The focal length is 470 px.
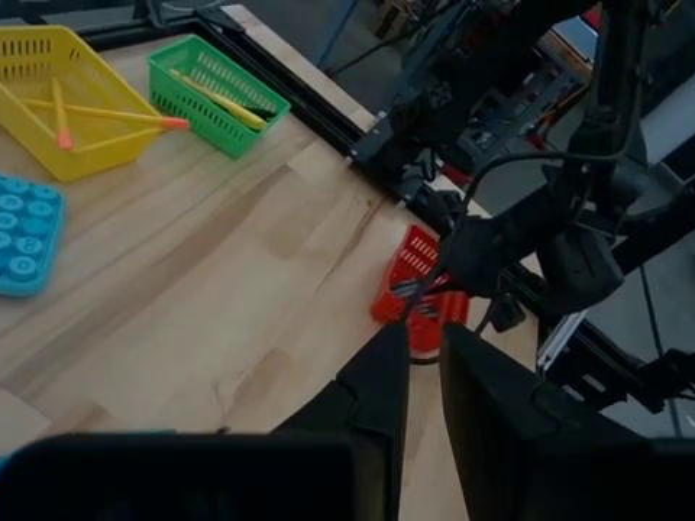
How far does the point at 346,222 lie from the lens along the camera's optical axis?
2.156 ft

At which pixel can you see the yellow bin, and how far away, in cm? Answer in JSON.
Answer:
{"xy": [6, 65], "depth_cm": 47.7}

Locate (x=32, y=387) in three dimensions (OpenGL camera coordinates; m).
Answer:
(-0.222, -0.090, -0.347)

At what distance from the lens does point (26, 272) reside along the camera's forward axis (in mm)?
365

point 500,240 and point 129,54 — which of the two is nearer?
point 500,240

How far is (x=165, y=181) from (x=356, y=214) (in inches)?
10.29

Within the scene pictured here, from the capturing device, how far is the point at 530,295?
778 millimetres

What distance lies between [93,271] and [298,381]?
20.7 centimetres

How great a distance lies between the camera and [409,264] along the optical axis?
644 mm

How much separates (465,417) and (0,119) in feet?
1.71

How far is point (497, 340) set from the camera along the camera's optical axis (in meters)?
0.68

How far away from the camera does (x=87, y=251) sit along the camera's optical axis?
431 millimetres

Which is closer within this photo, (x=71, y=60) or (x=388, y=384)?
(x=388, y=384)

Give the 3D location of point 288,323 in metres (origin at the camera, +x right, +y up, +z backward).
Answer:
(-0.060, -0.066, -0.498)

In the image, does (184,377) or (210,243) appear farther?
(210,243)

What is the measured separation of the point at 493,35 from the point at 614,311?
2.96 meters

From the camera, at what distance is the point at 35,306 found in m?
0.38

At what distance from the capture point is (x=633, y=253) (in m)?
0.65
